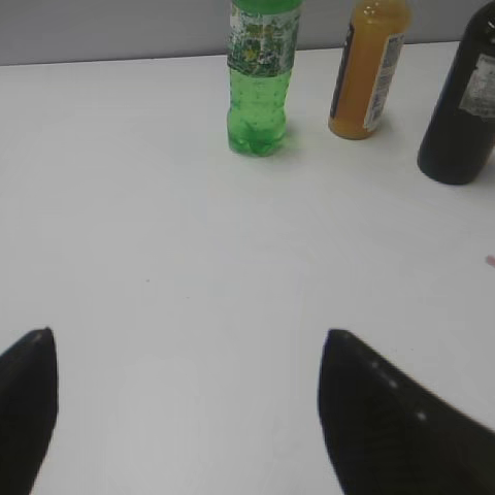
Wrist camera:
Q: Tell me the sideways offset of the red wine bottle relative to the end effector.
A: Right by 24.1 cm
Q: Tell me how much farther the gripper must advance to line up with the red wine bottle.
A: 33.8 cm
